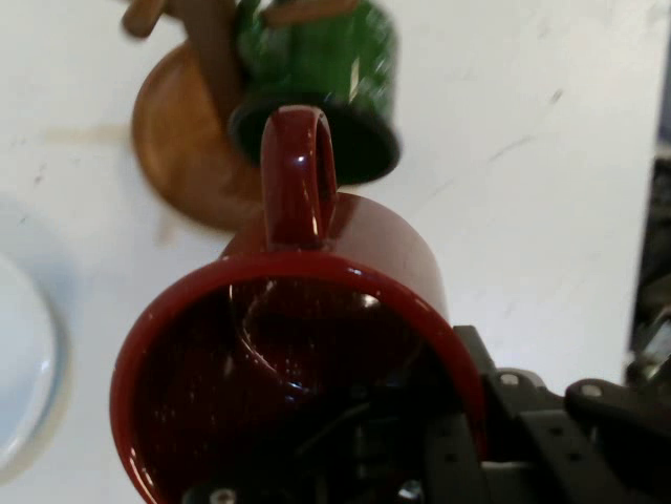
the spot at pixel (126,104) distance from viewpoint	44.1 cm
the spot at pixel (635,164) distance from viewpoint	42.6 cm
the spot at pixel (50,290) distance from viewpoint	41.1 cm
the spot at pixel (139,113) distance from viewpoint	42.1 cm
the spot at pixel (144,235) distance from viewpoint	41.9 cm
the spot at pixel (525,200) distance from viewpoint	42.1 cm
